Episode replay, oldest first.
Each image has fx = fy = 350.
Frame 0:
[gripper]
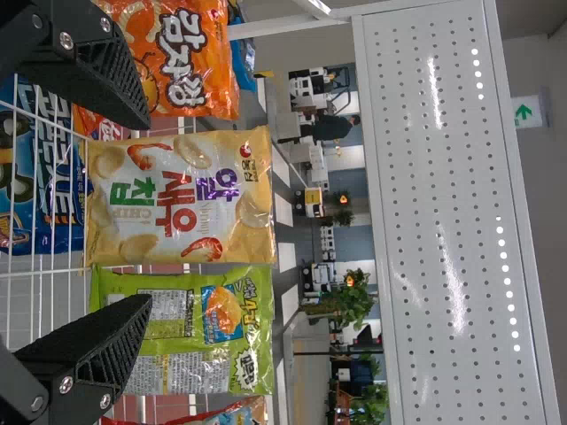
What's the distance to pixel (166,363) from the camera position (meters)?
0.396 meters.
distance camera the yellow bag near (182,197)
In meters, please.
0.420 meters.
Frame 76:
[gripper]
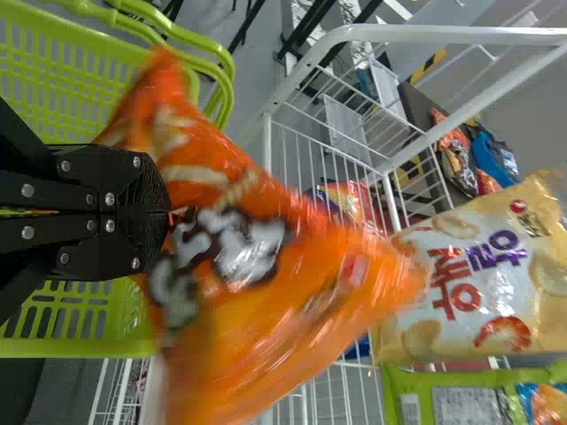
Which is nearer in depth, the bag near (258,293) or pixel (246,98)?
The bag near (258,293).
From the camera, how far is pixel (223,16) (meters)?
2.303 meters.
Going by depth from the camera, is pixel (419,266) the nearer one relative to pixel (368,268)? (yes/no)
No.
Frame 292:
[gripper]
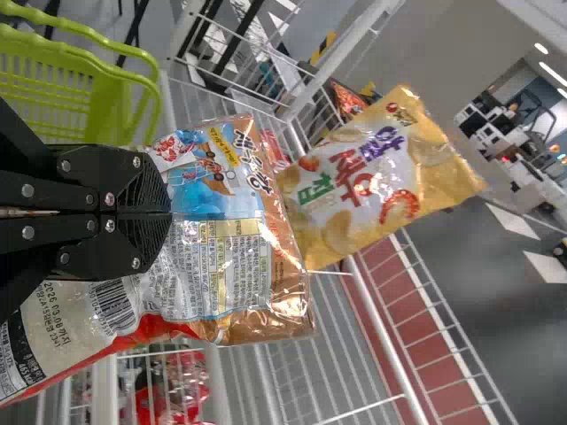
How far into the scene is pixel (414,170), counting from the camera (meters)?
0.410 meters.
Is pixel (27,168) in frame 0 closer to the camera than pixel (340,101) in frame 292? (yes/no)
Yes.
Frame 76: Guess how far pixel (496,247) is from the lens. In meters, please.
0.364 meters.
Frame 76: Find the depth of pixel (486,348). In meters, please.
0.349 meters.
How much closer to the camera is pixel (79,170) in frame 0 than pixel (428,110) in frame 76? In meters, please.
1.104 meters.
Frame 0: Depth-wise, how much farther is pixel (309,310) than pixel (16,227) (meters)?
6.411 meters.
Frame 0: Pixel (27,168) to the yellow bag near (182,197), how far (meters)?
0.197 meters.
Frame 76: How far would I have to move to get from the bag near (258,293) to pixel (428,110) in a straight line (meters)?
1.602 meters.
